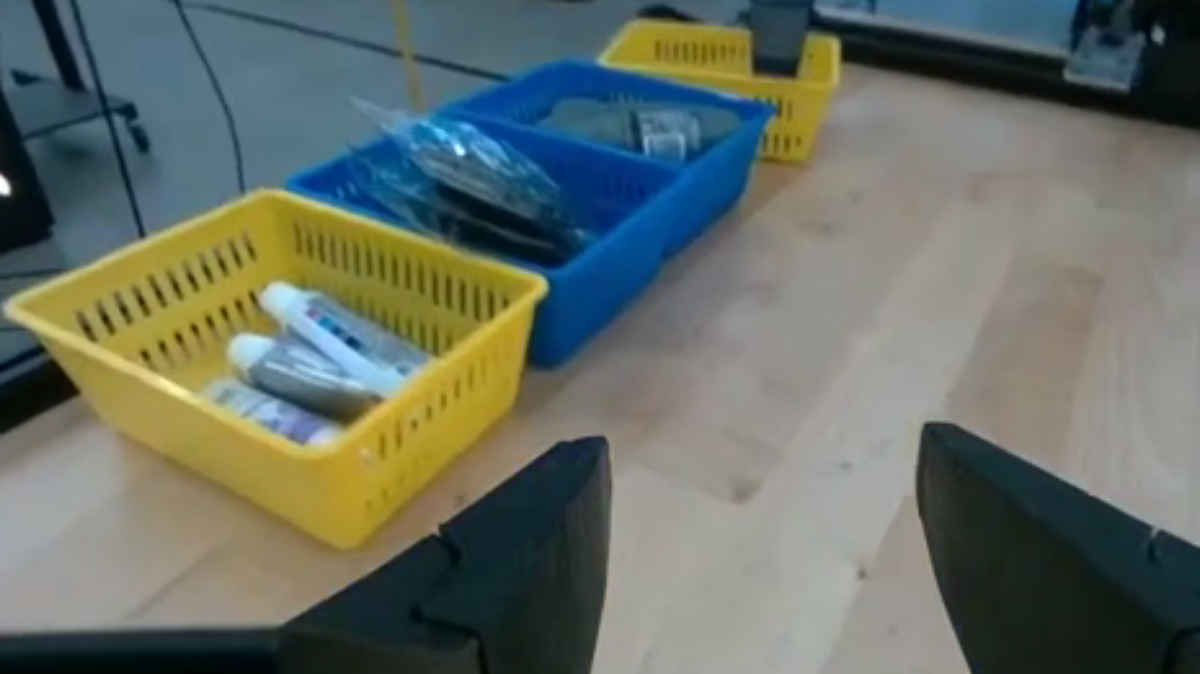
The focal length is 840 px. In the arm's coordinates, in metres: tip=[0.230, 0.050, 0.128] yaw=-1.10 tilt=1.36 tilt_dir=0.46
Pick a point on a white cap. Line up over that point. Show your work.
White cap: at (249, 347)
Spot straight below the gripper: below the picture
Gap right in the picture ≈ -0.177 m
Gap up in the picture ≈ 0.190 m
Picture right, in the arm's axes = (cos(yaw), sin(yaw)) = (cos(-1.10), sin(-1.10)) = (0.454, -0.891)
Picture up, in the arm's axes = (-sin(yaw), cos(yaw)) = (0.891, 0.454)
Move = gap right * picture right + gap up * picture up = -0.177 * (0.454, -0.891) + 0.190 * (0.891, 0.454) = (0.089, 0.244) m
Target = tip + move = (0.230, 0.050) + (0.089, 0.244) = (0.319, 0.294) m
Length of the move = sqrt(0.089^2 + 0.244^2) = 0.260 m
Lined up already (within 0.02 m)? 0.260 >= 0.02, so no
